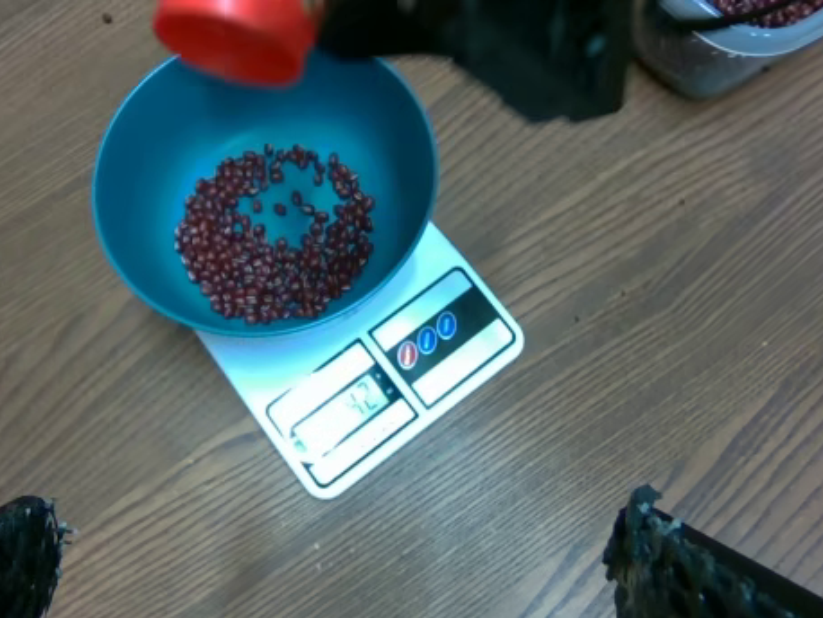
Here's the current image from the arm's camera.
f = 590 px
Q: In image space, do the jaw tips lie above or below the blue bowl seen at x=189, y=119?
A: Below
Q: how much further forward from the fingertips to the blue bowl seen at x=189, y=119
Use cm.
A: 27.4 cm
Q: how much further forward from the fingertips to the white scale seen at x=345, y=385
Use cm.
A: 21.2 cm
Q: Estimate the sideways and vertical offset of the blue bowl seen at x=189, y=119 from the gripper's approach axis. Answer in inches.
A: 3.4 in left / 1.3 in up
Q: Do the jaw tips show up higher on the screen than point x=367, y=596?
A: Yep
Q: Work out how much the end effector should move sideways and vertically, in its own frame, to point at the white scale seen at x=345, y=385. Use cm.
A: 0.2 cm right / 10.4 cm down
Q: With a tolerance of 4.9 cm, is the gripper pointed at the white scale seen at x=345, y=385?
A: Nope
